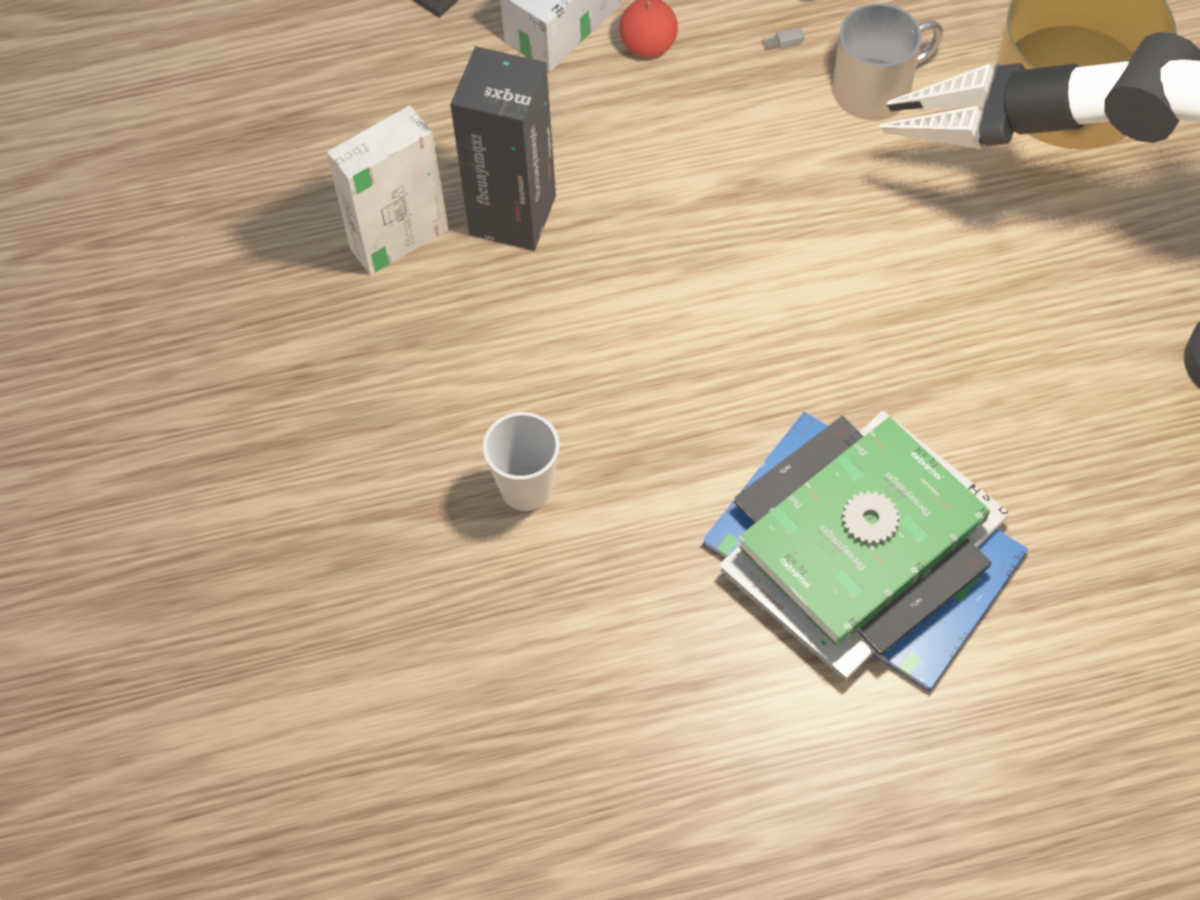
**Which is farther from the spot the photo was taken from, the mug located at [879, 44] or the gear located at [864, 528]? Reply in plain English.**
Between the mug located at [879, 44] and the gear located at [864, 528], the one lying at greater depth is the mug.

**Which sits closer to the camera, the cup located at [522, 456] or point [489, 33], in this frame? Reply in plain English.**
Of the cup located at [522, 456] and point [489, 33], the lower depth value goes to the cup located at [522, 456].

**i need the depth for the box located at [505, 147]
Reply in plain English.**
The z-distance from the camera to the box located at [505, 147] is 1.75 m.

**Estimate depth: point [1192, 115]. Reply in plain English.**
The camera is separated from point [1192, 115] by 1.60 m.

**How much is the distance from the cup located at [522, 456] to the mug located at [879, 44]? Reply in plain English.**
The cup located at [522, 456] and the mug located at [879, 44] are 0.61 m apart.

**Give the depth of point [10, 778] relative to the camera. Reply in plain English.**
Point [10, 778] has a depth from the camera of 1.64 m.

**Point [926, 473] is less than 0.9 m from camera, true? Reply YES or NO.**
NO.

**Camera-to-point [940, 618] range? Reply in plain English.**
Along the camera's viewing axis, point [940, 618] is 1.68 m out.

